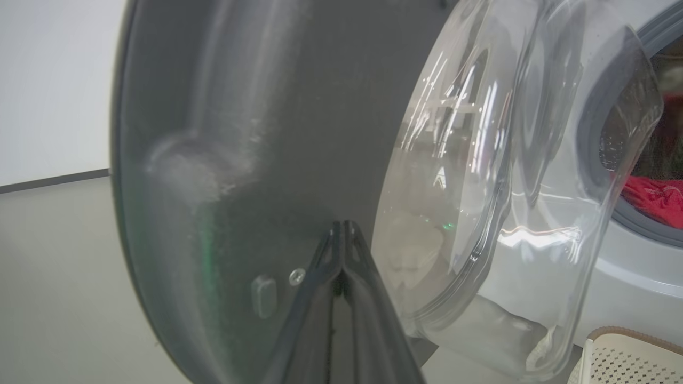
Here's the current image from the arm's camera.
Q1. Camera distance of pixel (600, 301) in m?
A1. Depth: 0.460 m.

